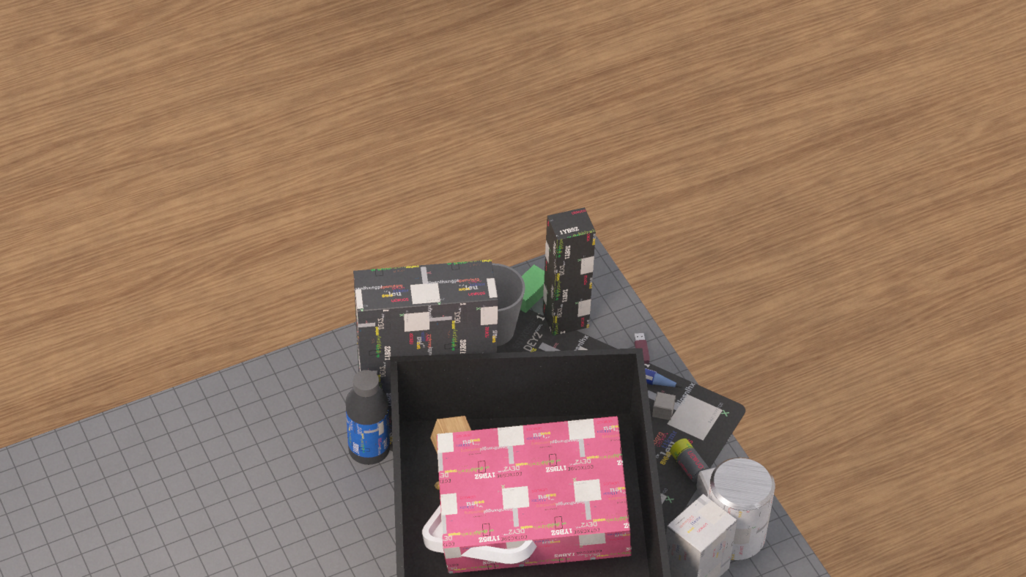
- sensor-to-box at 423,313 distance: 2.61 m.
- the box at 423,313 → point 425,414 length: 0.18 m.
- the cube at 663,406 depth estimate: 2.74 m.
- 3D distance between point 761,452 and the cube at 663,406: 0.82 m.
